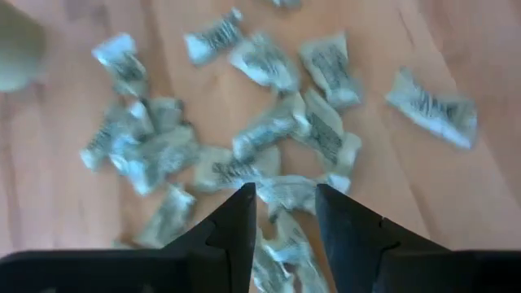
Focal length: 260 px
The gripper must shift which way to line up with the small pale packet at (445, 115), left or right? Right.
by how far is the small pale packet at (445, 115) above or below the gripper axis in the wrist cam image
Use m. 0.023 m up.
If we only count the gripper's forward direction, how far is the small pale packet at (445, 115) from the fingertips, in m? 0.047 m.
